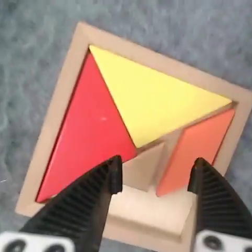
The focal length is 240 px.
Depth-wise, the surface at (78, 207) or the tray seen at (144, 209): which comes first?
the surface at (78, 207)
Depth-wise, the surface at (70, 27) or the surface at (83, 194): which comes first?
the surface at (83, 194)
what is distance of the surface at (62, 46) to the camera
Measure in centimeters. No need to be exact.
~15 cm
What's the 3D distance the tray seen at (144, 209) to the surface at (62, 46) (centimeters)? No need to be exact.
~12 cm
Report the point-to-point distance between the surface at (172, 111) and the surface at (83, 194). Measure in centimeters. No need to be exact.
~8 cm
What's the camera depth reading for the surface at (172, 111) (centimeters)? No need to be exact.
~15 cm
